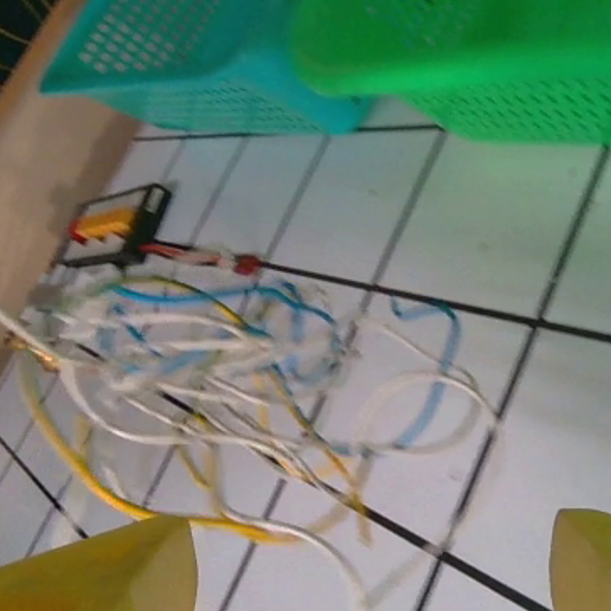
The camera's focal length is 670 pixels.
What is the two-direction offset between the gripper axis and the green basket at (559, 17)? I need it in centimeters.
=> The gripper should go 10.2 centimeters right and 5.2 centimeters up.
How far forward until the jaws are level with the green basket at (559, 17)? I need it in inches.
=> The green basket at (559, 17): 11.8 inches.
